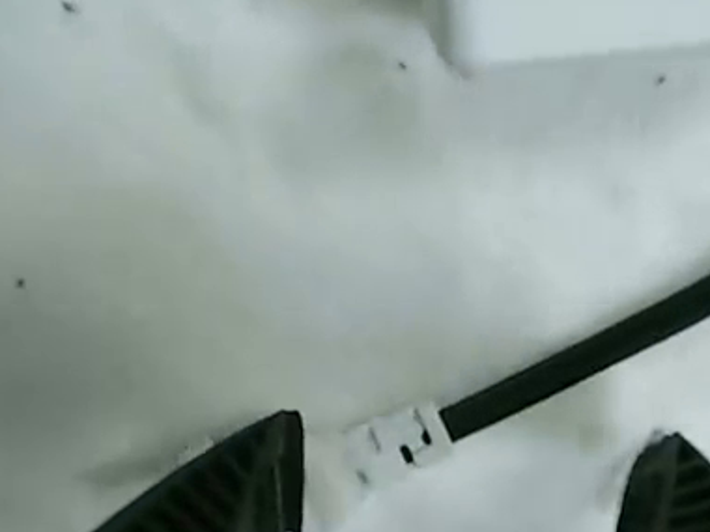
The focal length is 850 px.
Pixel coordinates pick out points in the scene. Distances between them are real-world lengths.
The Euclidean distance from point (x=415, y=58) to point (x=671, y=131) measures 0.034 m.
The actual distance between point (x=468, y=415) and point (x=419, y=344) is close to 0.014 m.
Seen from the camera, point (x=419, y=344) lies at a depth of 0.124 m.
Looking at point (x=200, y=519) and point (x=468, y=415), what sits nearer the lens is point (x=200, y=519).
